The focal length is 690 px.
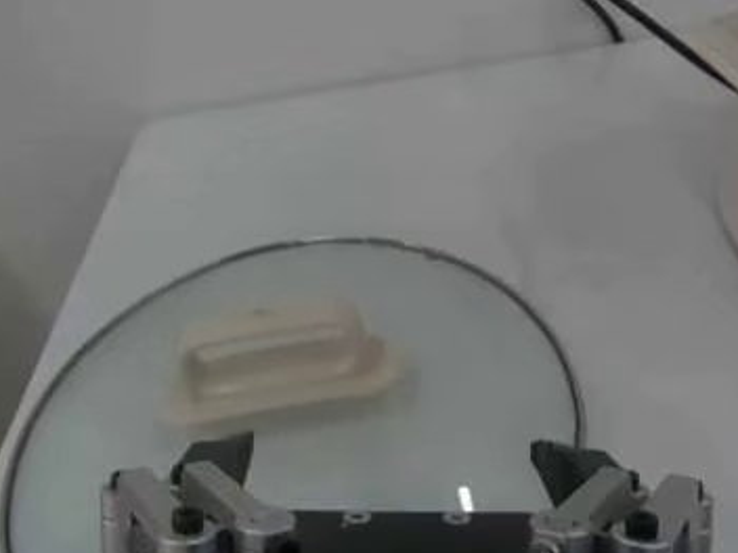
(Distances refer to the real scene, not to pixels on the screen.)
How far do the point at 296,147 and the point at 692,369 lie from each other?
0.338 m

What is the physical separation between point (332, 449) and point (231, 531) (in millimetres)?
157

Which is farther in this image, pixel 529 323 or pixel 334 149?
pixel 334 149

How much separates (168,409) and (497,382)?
0.151 m

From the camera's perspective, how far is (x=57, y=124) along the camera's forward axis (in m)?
0.612

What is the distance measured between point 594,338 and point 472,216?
12.6 cm

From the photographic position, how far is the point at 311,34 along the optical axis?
0.592 meters

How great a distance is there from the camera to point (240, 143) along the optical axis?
566mm

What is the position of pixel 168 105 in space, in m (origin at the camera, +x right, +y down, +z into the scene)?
(-0.180, -0.153, 0.616)

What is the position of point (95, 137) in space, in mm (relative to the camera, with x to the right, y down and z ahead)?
(-249, -126, 623)

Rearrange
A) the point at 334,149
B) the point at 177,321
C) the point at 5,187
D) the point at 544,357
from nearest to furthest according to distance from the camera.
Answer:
the point at 544,357, the point at 177,321, the point at 334,149, the point at 5,187

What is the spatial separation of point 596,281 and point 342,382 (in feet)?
0.523

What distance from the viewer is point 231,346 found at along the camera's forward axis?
30.2 centimetres

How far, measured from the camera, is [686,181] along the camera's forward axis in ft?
1.443

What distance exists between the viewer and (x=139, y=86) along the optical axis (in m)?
0.601

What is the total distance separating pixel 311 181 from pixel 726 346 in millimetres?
294

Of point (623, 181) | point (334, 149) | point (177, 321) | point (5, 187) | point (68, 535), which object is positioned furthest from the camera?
point (5, 187)

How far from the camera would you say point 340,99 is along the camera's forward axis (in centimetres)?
60.4

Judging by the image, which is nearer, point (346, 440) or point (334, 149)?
point (346, 440)

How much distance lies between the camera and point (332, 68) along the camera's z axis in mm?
612

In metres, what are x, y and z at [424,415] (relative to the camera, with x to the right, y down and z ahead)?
(0.025, 0.064, 0.316)

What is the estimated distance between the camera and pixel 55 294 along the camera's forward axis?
2.350 ft

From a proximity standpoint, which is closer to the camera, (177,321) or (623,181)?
(177,321)
